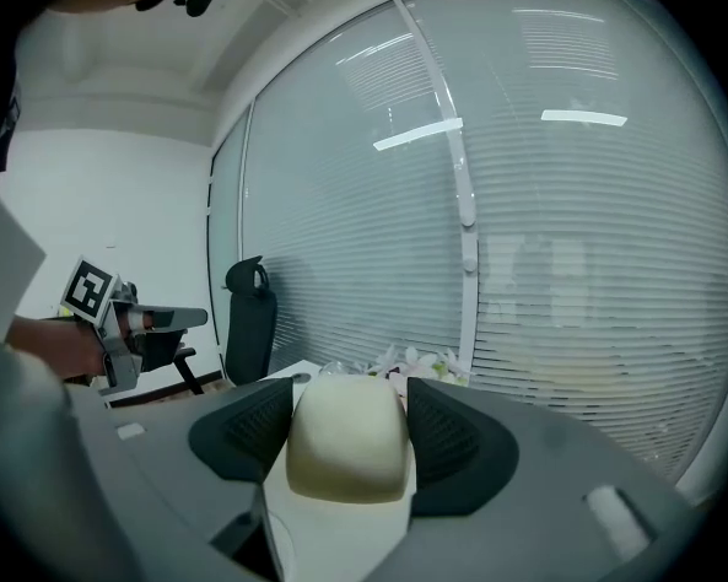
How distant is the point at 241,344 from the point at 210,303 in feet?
4.120

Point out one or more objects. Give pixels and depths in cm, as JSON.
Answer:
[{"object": "pale rounded bun", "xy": [348, 443], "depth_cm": 6.5}]

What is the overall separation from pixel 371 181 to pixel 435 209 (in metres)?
0.205

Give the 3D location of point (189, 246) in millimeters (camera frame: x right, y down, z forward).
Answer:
(-1633, -427, 1310)

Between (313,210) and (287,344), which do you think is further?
(287,344)

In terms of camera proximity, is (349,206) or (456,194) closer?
(456,194)

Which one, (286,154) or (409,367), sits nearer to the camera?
(409,367)

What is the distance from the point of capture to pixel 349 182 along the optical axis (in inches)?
20.53

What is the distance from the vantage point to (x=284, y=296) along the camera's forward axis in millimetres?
762

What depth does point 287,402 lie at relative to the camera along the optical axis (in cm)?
8.4

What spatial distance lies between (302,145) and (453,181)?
0.606m

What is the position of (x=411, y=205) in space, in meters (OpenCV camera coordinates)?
(0.121, -0.214, 0.436)

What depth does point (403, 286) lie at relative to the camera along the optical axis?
1.562ft

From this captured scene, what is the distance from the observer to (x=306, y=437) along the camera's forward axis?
0.218 ft

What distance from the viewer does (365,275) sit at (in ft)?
1.755

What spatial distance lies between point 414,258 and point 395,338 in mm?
221

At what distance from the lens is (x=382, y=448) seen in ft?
0.215

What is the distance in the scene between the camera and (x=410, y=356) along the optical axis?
270 mm
